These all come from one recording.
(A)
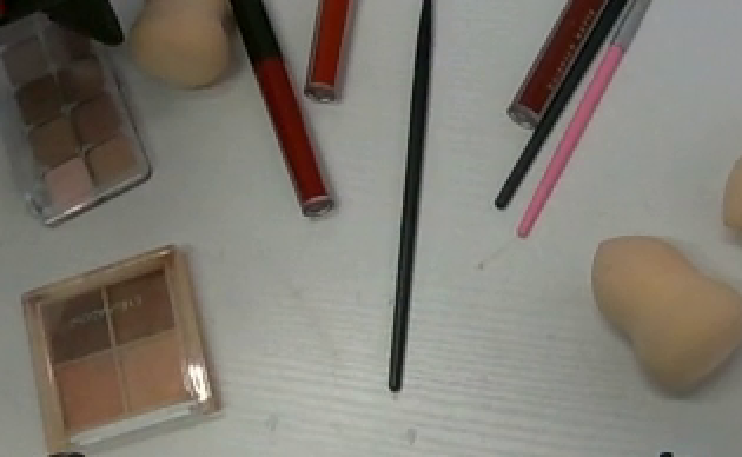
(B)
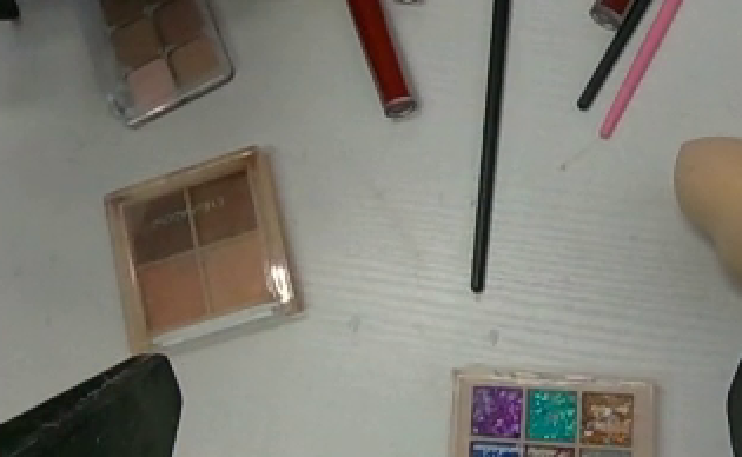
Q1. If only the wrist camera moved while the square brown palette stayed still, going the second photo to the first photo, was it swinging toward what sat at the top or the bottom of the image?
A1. The top

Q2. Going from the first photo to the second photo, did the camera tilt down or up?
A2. Down

